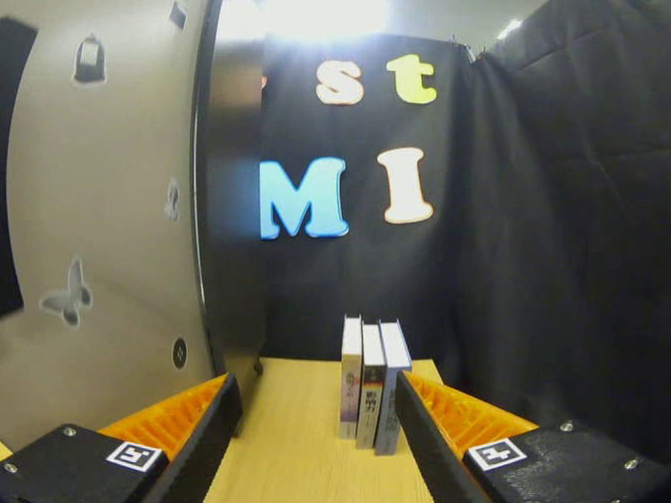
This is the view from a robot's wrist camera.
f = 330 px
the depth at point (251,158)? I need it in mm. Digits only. 580
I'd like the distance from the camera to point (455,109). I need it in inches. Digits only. 39.5
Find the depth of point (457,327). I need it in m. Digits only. 0.911
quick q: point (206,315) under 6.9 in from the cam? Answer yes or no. no
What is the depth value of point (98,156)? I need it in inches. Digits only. 6.8
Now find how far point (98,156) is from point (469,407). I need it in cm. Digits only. 27.8
